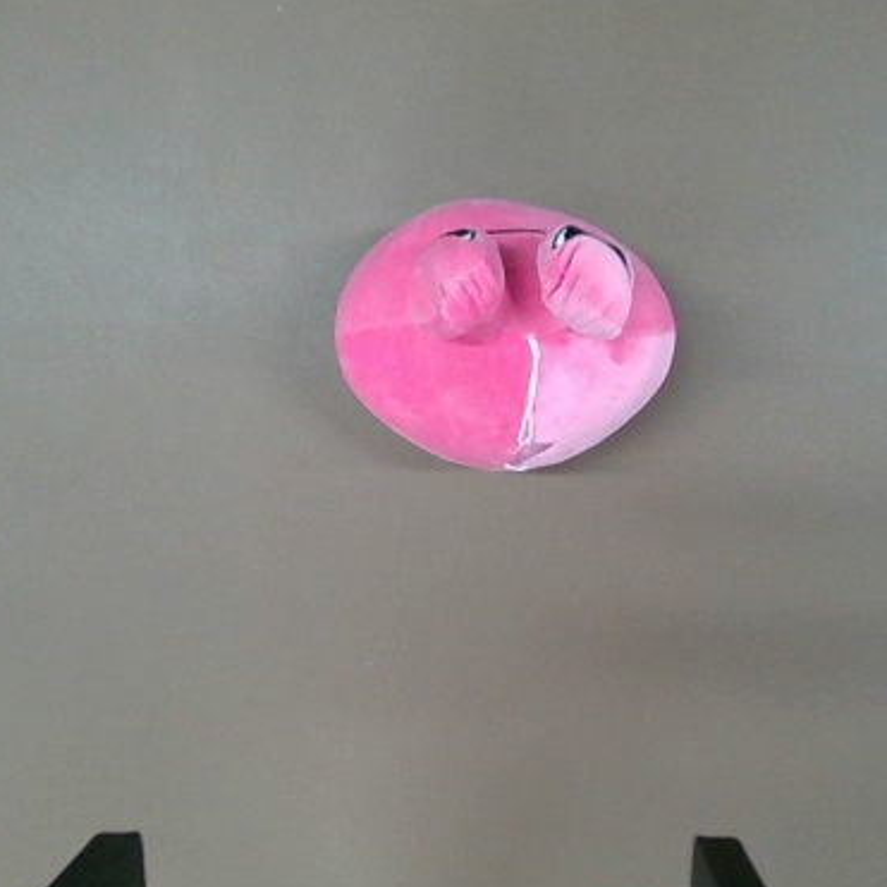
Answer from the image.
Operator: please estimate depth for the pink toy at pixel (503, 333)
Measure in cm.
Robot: 47.2cm
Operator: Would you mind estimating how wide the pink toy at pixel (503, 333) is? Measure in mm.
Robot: 169mm
